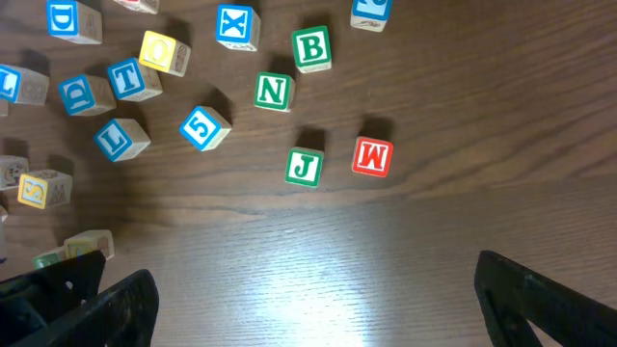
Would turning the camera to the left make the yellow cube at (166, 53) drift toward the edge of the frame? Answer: No.
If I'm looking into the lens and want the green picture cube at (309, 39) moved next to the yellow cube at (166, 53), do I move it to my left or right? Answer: Right.
